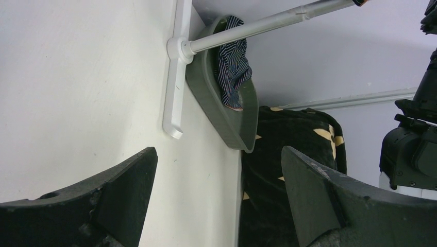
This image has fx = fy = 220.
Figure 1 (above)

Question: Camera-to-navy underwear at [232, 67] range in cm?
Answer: Approx. 64.5 centimetres

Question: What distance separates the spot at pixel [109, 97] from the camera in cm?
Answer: Approx. 30.8 centimetres

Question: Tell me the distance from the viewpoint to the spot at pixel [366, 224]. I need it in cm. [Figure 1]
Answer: Approx. 6.3 centimetres

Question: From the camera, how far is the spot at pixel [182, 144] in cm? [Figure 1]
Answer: Approx. 45.1 centimetres

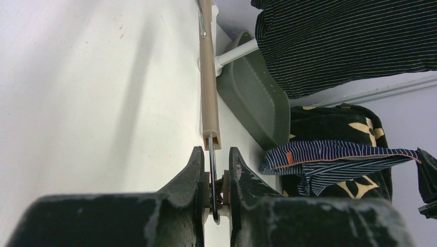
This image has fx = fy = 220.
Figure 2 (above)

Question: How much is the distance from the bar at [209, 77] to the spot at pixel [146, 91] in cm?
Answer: Approx. 24.5 centimetres

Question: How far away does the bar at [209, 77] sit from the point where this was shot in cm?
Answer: Approx. 16.8 centimetres

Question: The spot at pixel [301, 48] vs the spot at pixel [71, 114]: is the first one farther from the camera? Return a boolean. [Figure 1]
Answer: True

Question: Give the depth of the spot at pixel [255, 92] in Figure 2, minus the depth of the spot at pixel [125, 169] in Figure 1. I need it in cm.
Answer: 63.6 centimetres

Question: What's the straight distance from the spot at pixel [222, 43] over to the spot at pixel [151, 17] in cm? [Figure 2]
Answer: Approx. 24.4 centimetres

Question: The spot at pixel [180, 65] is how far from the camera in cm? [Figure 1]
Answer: Approx. 44.3 centimetres

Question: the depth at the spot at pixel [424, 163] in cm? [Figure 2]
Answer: Approx. 36.8 centimetres

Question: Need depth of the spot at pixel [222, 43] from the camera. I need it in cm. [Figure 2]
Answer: Approx. 62.8 centimetres

